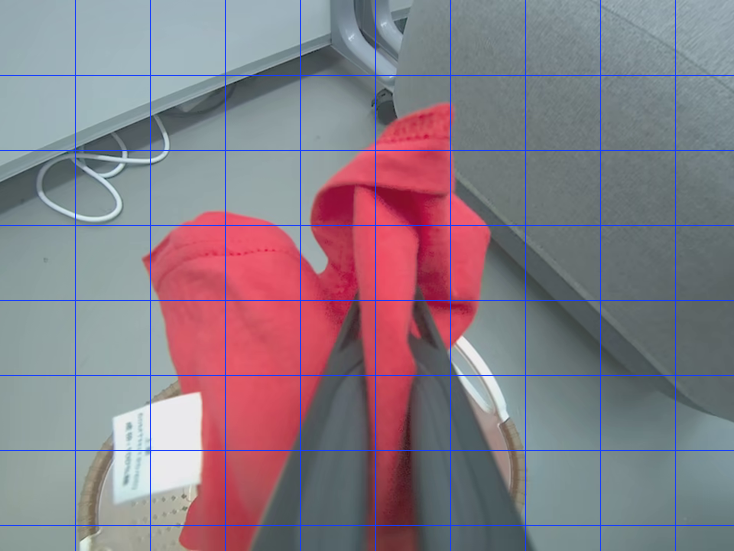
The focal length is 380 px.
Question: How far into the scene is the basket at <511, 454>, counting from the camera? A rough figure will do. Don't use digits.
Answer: twenty-eight centimetres

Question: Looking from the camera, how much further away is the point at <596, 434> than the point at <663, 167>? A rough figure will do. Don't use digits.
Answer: seventeen centimetres

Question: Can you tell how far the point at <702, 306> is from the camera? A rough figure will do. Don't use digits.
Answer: twenty-seven centimetres

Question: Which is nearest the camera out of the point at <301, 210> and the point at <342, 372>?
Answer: the point at <342, 372>

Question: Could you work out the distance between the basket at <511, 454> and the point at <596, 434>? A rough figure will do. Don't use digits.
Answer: twenty-two centimetres

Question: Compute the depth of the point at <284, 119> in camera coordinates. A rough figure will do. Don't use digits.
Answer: sixty-five centimetres

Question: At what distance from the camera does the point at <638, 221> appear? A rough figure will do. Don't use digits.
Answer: twenty-eight centimetres

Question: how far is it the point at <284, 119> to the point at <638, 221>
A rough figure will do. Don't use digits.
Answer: fifty-six centimetres

